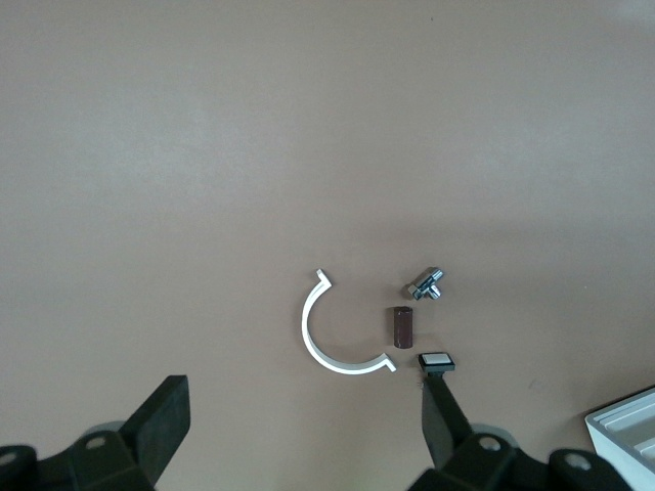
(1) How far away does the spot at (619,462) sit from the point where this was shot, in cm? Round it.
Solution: 61
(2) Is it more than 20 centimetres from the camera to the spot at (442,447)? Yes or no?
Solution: No
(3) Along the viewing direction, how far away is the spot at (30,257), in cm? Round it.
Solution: 59
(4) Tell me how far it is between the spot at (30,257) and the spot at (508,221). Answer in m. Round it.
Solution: 0.74
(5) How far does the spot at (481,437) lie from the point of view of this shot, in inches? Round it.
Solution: 4
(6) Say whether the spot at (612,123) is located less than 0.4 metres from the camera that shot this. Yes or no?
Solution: No
